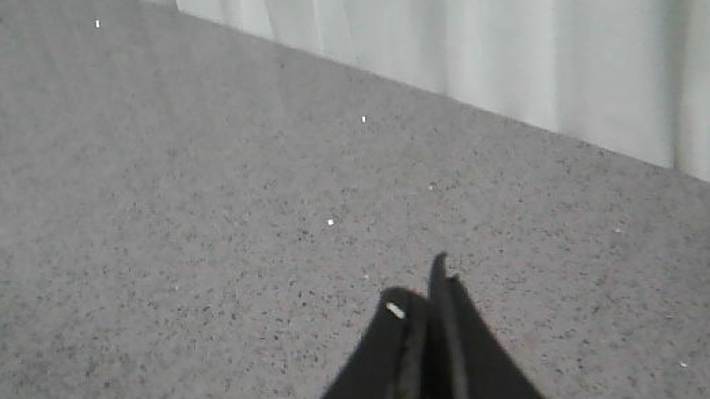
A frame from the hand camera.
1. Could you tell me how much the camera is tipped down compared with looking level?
roughly 38 degrees
